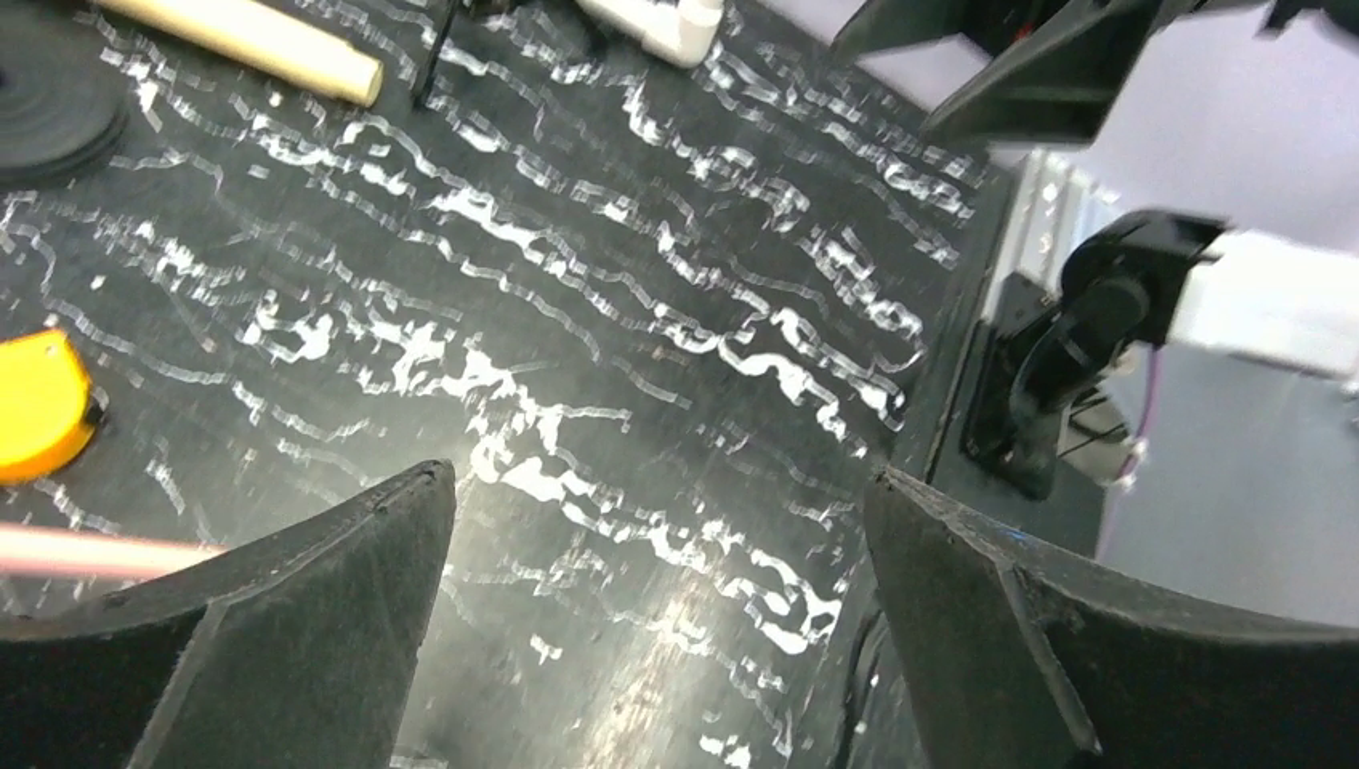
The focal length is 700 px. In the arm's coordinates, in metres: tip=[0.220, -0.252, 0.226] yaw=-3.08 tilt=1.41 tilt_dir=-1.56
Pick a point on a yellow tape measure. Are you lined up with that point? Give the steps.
Yellow tape measure: pixel (53, 401)
Going straight down, the gripper lands at: (515, 642)
Gap right in the picture: about -0.205 m
Gap up in the picture: about 0.081 m
Picture right, in the arm's axes = (cos(yaw), sin(yaw)) = (cos(-3.08), sin(-3.08)) = (-0.998, -0.062)
Picture up, in the arm's axes = (-sin(yaw), cos(yaw)) = (0.062, -0.998)
Move = gap right * picture right + gap up * picture up = -0.205 * (-0.998, -0.062) + 0.081 * (0.062, -0.998) = (0.210, -0.068) m
Goal = tip + move = (0.220, -0.252) + (0.210, -0.068) = (0.430, -0.320) m
Length of the move = sqrt(0.210^2 + (-0.068)^2) = 0.221 m
Lined up (within 0.02 m)? 0.221 >= 0.02, so no
